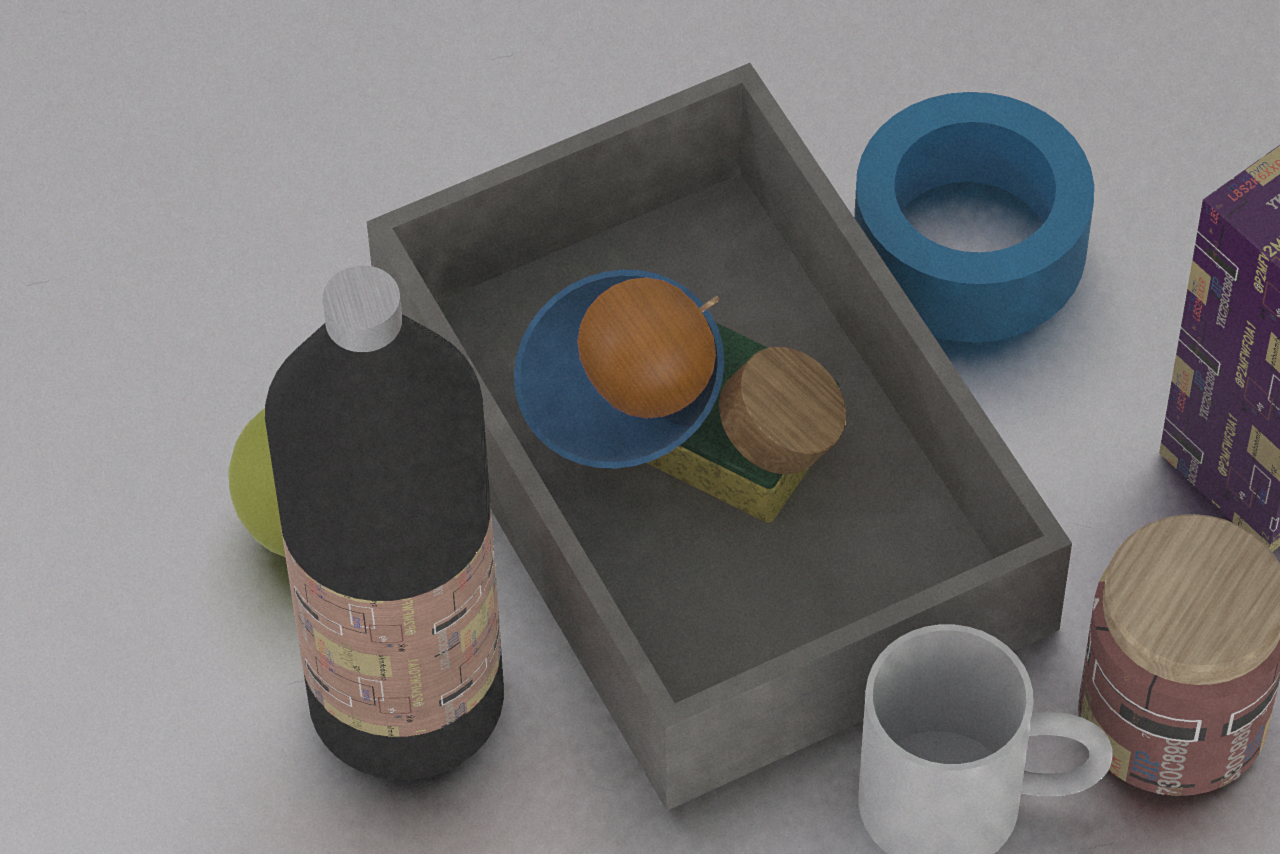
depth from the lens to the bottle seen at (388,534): 1.70 metres
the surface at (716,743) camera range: 1.84 metres
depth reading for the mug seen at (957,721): 1.87 metres
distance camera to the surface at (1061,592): 1.88 metres
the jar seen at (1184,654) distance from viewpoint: 1.78 metres
